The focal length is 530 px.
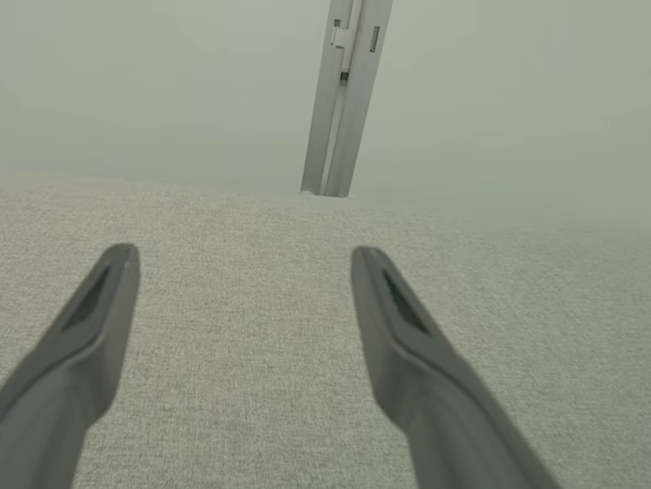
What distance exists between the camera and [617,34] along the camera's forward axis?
83.2cm

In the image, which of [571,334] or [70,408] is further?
[571,334]

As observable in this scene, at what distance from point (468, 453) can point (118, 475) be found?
19.8 cm

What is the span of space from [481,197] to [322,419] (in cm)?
71.7

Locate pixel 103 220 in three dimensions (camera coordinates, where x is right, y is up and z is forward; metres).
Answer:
(-0.177, 0.020, 0.401)

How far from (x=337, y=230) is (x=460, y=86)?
47.2 cm

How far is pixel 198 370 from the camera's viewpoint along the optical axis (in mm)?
280

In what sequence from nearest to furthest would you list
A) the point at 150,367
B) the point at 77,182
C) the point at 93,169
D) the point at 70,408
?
the point at 70,408
the point at 150,367
the point at 77,182
the point at 93,169

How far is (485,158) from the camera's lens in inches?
35.20

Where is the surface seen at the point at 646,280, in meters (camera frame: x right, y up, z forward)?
(0.256, -0.028, 0.475)

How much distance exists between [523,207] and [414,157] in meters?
0.212

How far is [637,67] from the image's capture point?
863 mm

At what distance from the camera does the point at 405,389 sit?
86mm

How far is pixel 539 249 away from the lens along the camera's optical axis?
49.2 cm

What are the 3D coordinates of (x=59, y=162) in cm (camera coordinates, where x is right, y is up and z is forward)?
(-41.7, 13.1, 77.0)

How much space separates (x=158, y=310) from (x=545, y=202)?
2.613 ft

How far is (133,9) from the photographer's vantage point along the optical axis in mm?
692

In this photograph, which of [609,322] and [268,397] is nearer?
[268,397]

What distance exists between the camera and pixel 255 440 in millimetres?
251

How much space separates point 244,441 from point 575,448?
0.169 meters

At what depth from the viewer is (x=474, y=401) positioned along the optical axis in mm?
77

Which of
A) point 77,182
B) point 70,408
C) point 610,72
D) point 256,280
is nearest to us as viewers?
point 70,408

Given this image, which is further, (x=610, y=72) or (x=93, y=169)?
(x=610, y=72)
